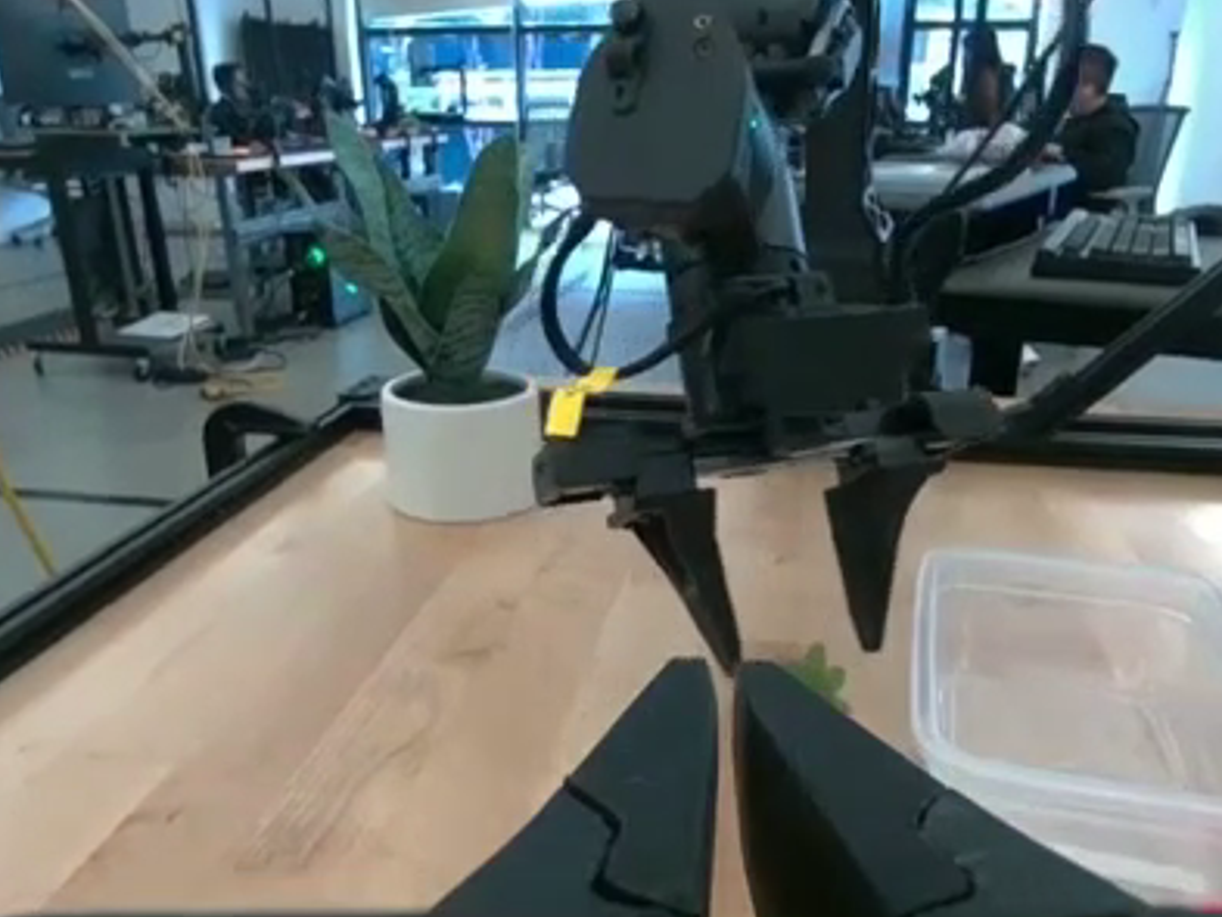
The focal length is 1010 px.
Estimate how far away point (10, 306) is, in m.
4.385
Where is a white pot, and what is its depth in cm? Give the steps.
Location: (461, 449)
Edges: (461, 405), (461, 520)
Span in pixels = 520 - 405 = 115 px
Real span ≈ 6.9 cm
Distance from the camera = focal length * real span / span in pixels = 1010 * 6.9 / 115 = 60.6 cm
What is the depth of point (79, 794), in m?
0.367
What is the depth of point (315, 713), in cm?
41.6
